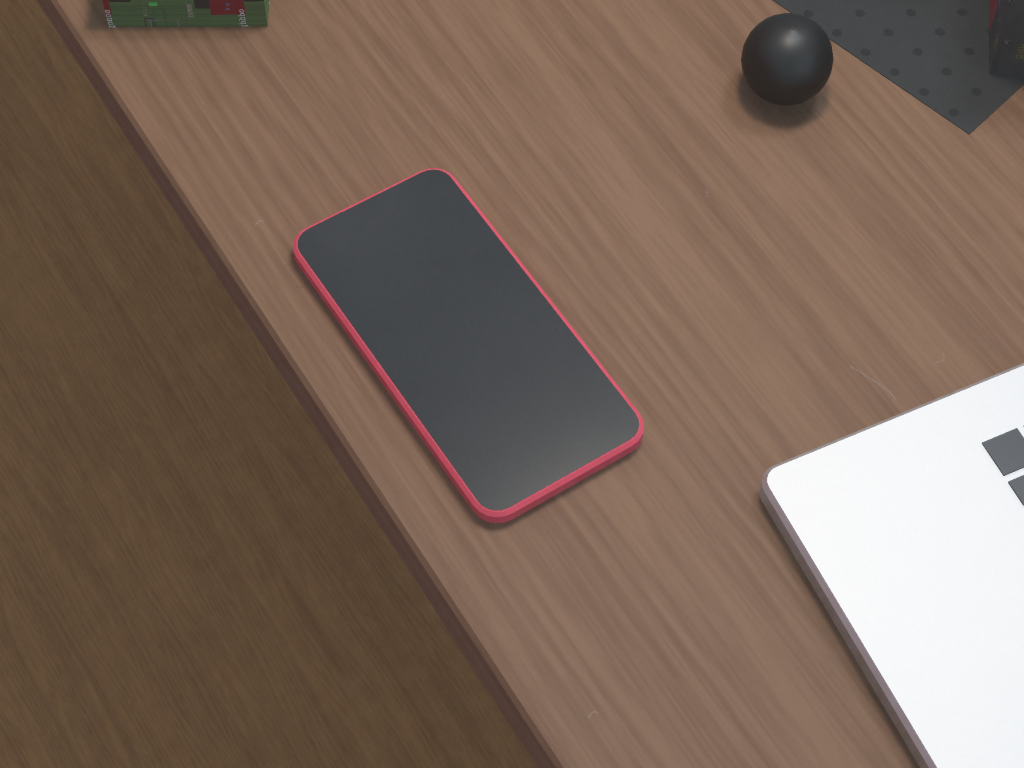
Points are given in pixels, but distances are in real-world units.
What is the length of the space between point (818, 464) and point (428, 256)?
0.183 metres

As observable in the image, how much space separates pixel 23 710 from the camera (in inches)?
61.49

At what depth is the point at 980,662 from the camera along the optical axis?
0.727 metres

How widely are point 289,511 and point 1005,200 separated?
91.4cm

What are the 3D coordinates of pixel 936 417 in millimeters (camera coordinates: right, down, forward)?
(167, 13, 782)

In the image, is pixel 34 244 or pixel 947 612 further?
pixel 34 244

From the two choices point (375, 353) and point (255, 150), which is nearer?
point (375, 353)

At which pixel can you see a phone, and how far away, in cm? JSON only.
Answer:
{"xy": [468, 344], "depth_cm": 80.3}

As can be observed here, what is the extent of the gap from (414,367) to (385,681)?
81.8cm

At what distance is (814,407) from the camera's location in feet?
2.619

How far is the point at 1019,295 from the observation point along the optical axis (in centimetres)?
82.8

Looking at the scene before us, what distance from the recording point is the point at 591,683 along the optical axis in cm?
73.5

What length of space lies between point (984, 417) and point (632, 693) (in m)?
0.180

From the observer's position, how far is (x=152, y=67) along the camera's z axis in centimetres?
89.0

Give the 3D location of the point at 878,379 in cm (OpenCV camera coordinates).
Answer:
(14.8, -0.2, 80.5)

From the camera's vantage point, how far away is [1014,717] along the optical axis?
0.716m

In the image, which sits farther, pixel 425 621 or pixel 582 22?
pixel 425 621

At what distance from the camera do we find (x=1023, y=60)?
34.61 inches
